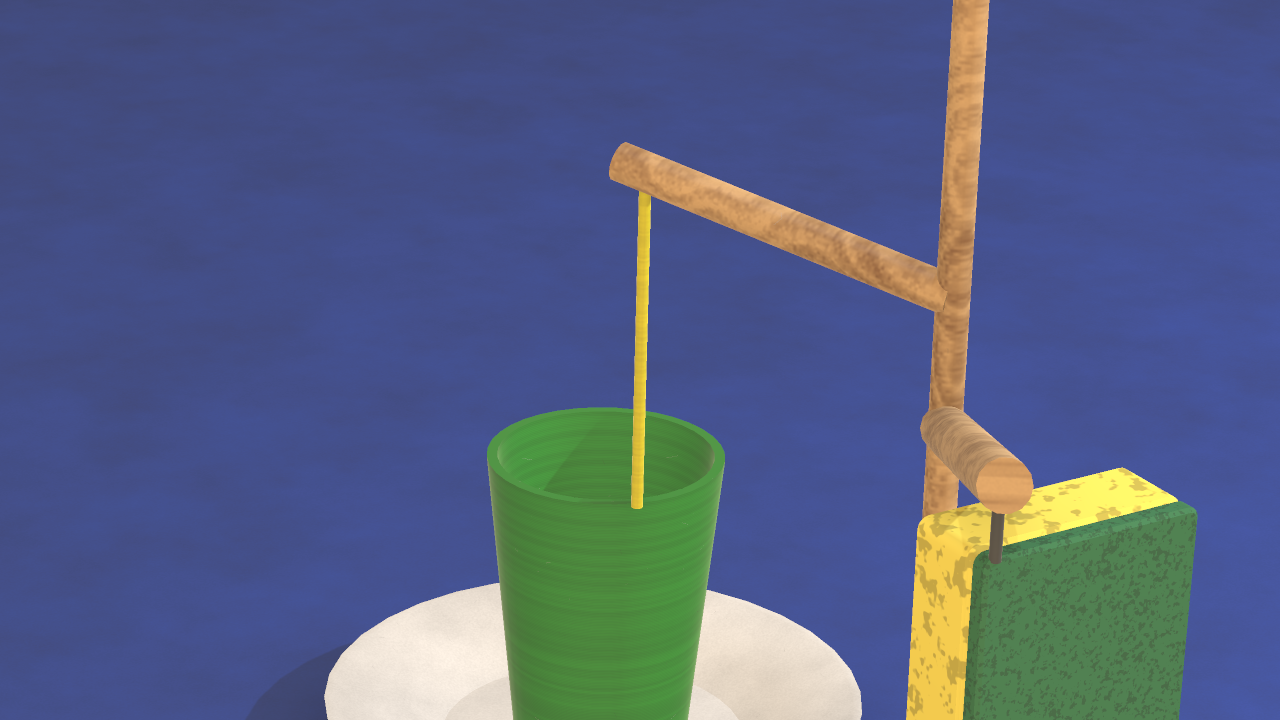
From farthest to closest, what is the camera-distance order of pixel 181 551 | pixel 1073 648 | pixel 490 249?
pixel 490 249
pixel 181 551
pixel 1073 648

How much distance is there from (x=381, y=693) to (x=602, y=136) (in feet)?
2.153

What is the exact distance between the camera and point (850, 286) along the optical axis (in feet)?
5.503

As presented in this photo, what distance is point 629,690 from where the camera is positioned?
1018 mm

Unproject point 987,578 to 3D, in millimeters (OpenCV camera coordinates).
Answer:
(80, 50, 816)

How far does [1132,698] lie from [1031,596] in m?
0.048

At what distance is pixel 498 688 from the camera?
128.7cm

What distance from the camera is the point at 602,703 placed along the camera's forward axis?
3.343 feet

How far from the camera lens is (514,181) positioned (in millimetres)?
1802

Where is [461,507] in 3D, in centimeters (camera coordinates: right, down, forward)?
(-7.2, 6.0, 143.9)

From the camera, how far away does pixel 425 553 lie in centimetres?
139.9

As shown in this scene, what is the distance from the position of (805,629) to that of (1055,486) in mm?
454

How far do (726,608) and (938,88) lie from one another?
696 millimetres

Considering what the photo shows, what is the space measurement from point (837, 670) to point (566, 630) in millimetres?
281

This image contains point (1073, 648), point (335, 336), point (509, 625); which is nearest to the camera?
point (1073, 648)

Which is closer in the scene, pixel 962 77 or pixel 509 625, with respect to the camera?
pixel 962 77

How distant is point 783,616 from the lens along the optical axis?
1310mm

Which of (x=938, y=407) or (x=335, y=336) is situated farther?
(x=335, y=336)

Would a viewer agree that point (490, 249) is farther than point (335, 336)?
Yes

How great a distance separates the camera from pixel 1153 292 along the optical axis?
1680 millimetres

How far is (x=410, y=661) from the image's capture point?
1.285 metres

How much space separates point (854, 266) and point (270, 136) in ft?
3.187

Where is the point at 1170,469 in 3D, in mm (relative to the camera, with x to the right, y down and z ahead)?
(222, 46, 1491)
